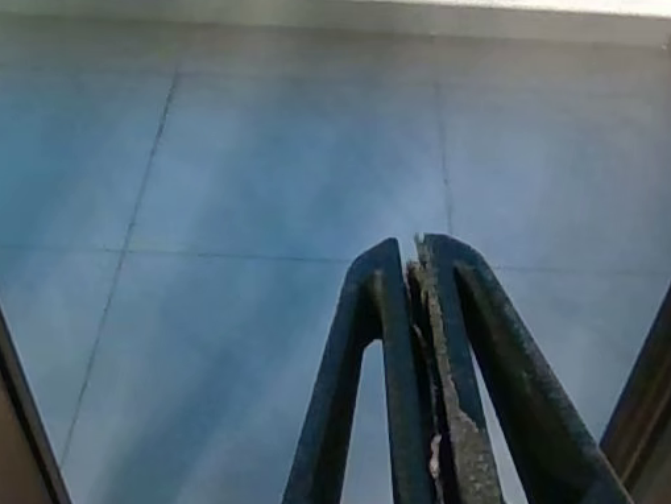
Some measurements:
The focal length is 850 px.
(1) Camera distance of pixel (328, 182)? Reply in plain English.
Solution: Roughly 5.4 ft from the viewpoint.
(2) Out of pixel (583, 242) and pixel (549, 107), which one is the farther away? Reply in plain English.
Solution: That would be pixel (549, 107).
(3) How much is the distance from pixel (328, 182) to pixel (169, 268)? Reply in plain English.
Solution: approx 1.2 ft
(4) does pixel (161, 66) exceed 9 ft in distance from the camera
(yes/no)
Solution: no
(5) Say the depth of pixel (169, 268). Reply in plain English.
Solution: 4.9 ft.
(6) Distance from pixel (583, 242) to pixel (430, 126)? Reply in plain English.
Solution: Straight line: 1.4 ft.
